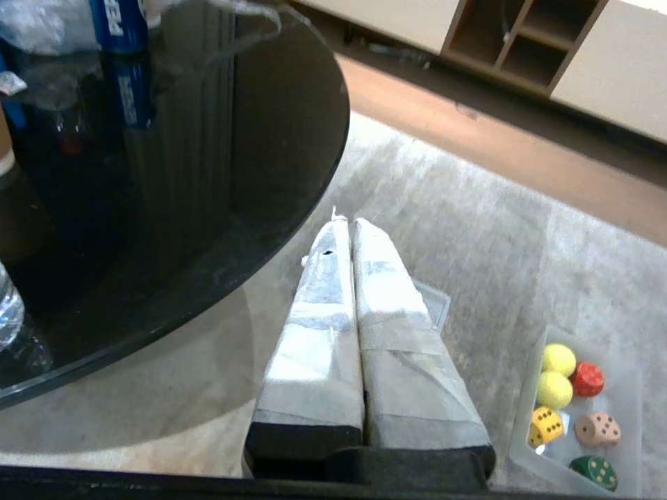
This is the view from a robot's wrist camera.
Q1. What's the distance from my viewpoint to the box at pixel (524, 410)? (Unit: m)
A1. Estimated at 0.80 metres.

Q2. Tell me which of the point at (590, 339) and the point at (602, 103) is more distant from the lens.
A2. The more distant is the point at (602, 103).

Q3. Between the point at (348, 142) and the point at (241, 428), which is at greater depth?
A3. The point at (348, 142), it's more distant.

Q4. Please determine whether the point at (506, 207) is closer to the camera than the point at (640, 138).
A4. Yes

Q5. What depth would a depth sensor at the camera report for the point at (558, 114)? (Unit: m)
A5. The point at (558, 114) sits about 1.66 metres away.

